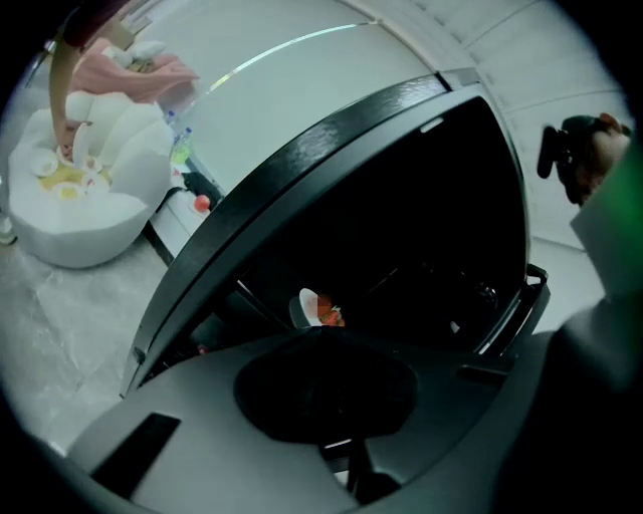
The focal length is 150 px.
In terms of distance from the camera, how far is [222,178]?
2.438 ft

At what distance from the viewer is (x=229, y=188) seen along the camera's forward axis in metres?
0.766

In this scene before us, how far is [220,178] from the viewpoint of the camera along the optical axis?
0.741 metres

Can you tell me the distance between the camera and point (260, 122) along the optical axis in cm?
67.3

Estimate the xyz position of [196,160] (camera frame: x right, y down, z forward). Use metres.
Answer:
(-0.766, -0.582, 0.681)

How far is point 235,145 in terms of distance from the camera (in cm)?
69.3

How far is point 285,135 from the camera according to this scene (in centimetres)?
71.5

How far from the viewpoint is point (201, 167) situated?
700 millimetres

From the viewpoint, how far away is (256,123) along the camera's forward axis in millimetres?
671

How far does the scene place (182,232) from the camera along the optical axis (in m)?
0.592

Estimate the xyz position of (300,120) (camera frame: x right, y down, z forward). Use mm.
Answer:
(-118, -767, 697)

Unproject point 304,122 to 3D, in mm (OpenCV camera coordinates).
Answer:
(-94, -755, 703)
